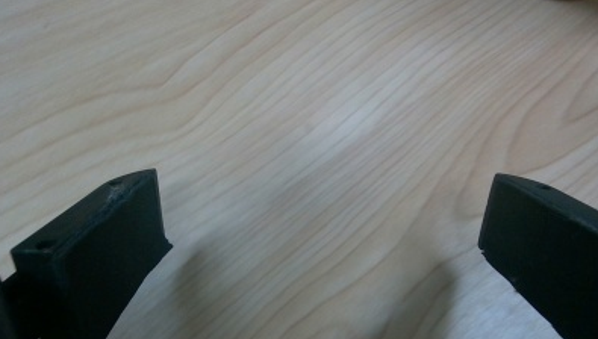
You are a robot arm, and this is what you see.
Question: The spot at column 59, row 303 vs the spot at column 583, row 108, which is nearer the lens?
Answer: spot at column 59, row 303

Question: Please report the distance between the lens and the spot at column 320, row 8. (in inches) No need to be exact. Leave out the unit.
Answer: 6

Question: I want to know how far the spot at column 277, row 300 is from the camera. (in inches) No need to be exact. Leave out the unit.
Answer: 4

